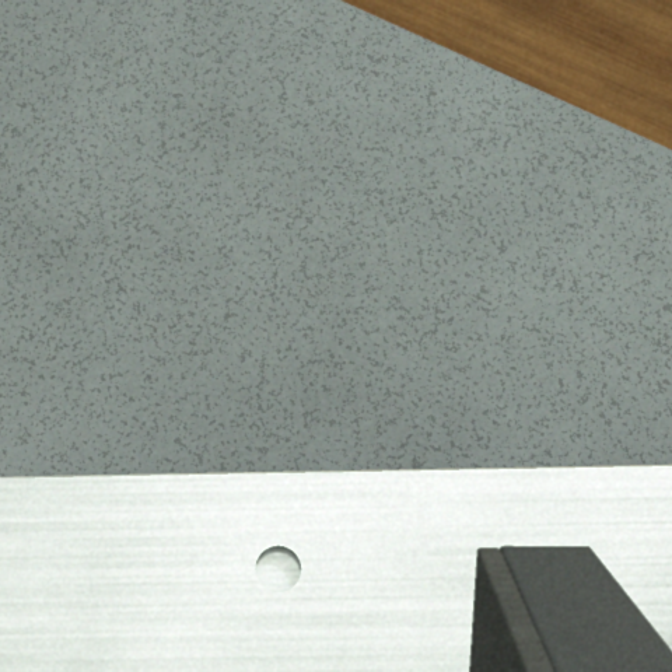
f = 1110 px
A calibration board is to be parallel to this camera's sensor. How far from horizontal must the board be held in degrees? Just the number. 20
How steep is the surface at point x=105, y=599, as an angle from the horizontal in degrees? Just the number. 0
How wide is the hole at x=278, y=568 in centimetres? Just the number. 1
